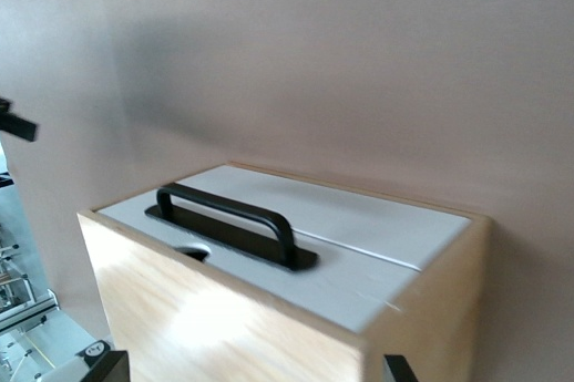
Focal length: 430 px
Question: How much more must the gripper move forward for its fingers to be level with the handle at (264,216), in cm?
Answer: 15.2 cm

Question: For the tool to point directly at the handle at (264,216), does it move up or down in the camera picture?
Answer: up

